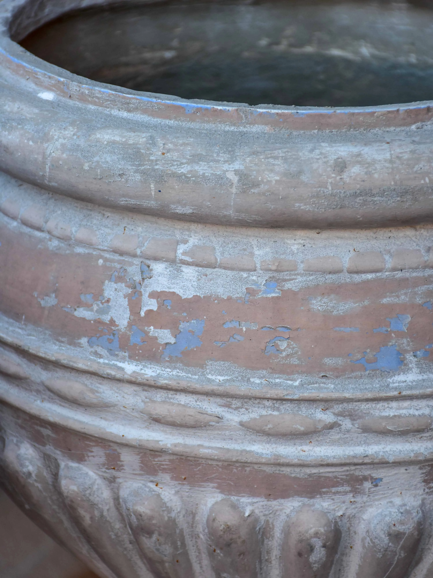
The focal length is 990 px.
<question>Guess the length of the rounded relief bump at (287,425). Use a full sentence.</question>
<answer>Along its longest axis, the rounded relief bump at (287,425) measures 8 cm.</answer>
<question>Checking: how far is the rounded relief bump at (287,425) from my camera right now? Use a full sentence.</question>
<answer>Along the camera's viewing axis, the rounded relief bump at (287,425) is 77 cm out.</answer>
